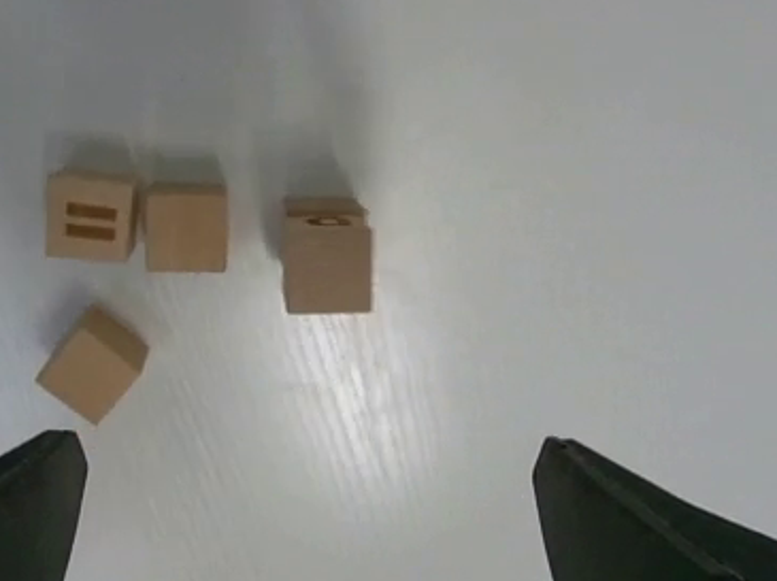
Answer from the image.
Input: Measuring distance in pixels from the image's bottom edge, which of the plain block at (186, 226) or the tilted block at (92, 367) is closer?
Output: The tilted block.
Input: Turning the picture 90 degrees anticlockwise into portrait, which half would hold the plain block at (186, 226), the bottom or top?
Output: Bottom.
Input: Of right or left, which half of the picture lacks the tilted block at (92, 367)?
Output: Right.
